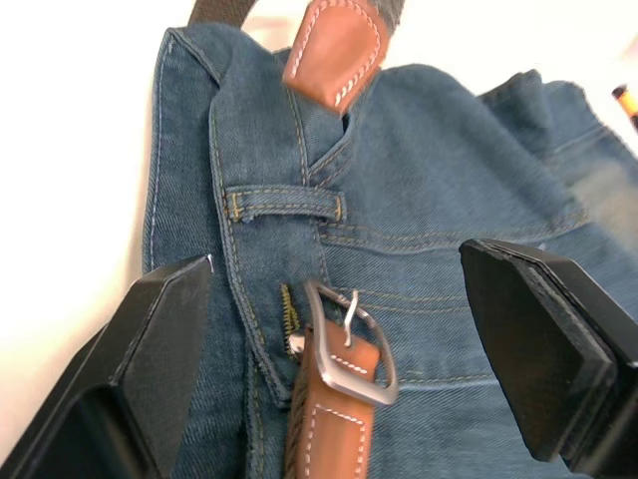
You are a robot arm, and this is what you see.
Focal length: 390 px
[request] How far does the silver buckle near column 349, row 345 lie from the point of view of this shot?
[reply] 0.136 m
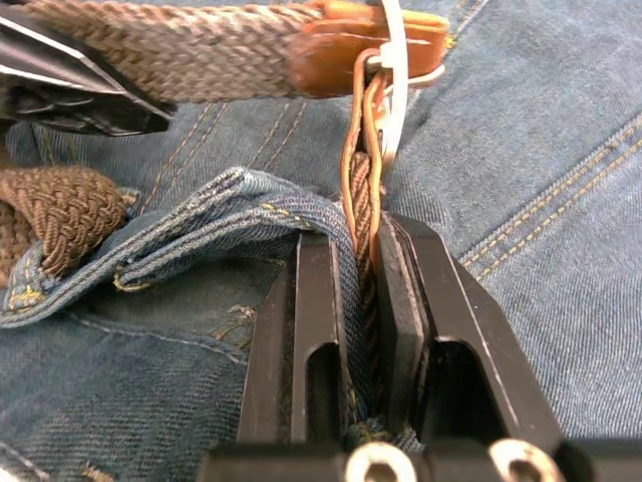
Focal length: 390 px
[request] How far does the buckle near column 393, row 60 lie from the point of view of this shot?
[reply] 0.090 m
